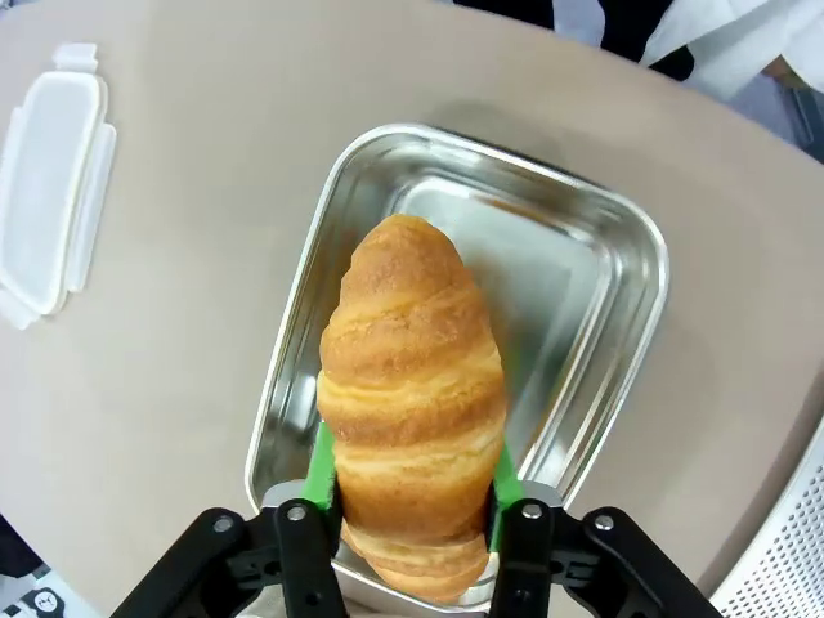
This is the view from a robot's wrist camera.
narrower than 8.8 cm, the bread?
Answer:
yes
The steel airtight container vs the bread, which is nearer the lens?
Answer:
the bread
